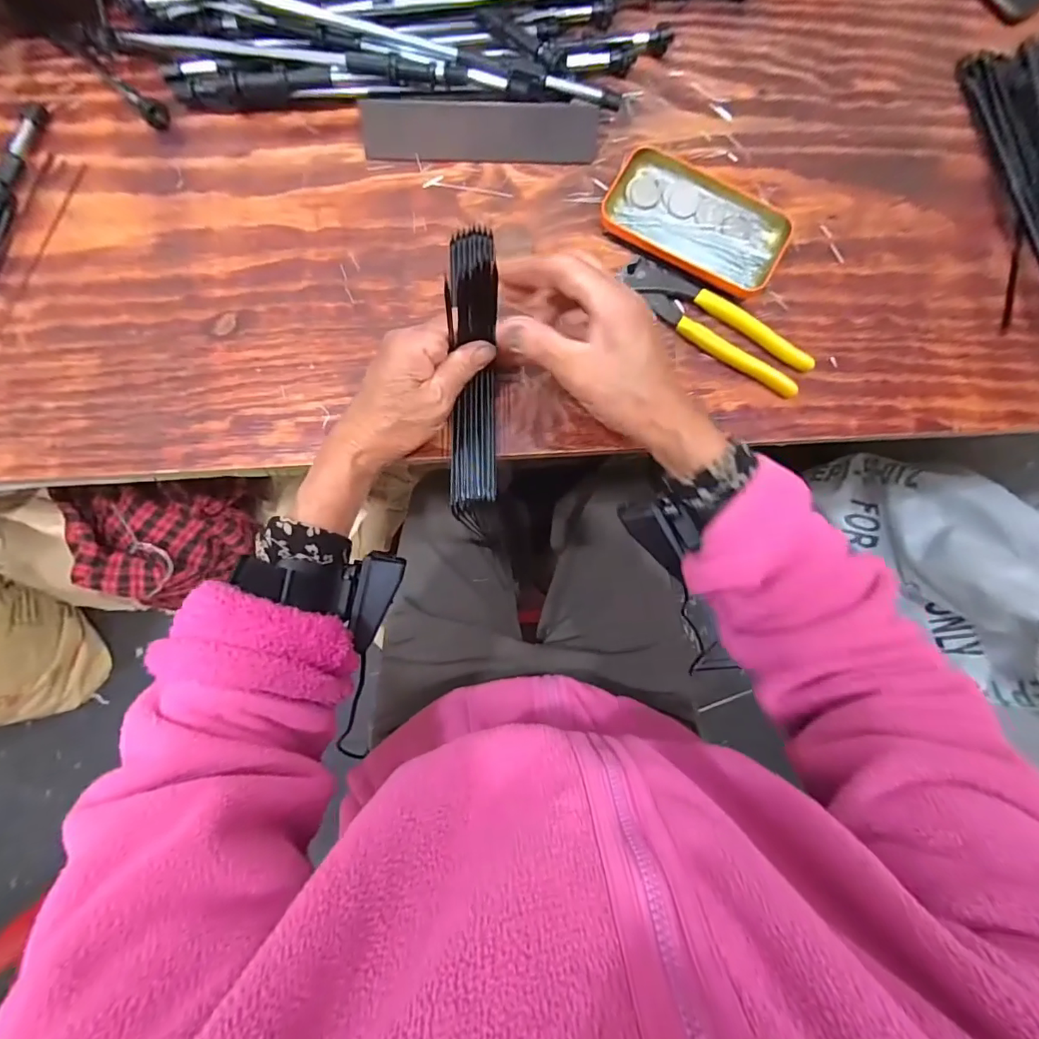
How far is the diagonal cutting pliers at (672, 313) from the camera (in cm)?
39.6
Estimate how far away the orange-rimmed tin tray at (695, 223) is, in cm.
40.4
